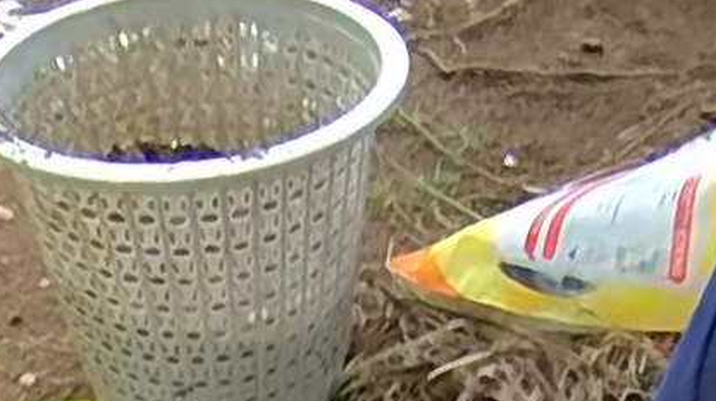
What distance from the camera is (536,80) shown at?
122.2 cm

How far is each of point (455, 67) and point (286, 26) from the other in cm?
48.5

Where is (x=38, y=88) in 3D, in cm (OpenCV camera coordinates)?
(-24.0, -8.4, 75.2)

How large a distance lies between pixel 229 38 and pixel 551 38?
0.631 meters

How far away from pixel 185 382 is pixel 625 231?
34.0 centimetres

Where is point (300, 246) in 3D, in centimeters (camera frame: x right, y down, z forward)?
(-3.8, 3.1, 66.7)

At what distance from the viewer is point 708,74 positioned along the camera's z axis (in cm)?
121.9

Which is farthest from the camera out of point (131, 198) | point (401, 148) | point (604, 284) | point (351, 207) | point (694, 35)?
point (694, 35)

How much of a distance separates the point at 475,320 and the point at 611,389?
0.497ft

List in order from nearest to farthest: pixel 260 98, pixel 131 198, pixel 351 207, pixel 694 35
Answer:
pixel 131 198 → pixel 351 207 → pixel 260 98 → pixel 694 35

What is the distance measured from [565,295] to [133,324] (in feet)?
1.085

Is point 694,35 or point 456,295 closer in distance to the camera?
point 456,295

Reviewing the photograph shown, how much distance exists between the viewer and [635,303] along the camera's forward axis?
30.00 inches

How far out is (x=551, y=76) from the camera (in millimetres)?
1235

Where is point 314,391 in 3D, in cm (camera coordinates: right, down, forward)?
(-3.4, 14.8, 78.0)

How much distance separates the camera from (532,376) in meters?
0.761

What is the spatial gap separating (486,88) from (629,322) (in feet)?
1.638

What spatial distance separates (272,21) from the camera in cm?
80.8

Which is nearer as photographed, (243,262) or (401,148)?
(243,262)

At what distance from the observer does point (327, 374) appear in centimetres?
79.0

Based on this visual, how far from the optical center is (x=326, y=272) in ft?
2.302

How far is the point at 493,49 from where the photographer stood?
4.430 feet
